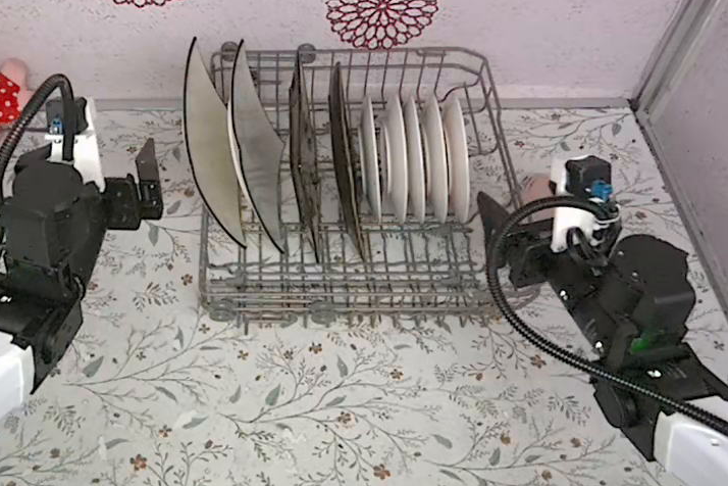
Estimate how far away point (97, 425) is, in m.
0.902
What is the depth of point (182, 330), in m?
0.980
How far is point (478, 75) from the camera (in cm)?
118.9
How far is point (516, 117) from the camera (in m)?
1.227
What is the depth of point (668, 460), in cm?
58.0
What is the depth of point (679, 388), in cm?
59.7
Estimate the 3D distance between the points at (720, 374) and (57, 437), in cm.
81.4
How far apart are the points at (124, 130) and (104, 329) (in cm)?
35.3
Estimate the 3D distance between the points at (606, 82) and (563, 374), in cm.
54.6
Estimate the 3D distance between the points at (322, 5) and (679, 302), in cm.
70.0
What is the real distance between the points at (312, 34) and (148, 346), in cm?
54.4
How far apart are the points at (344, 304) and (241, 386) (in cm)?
17.4
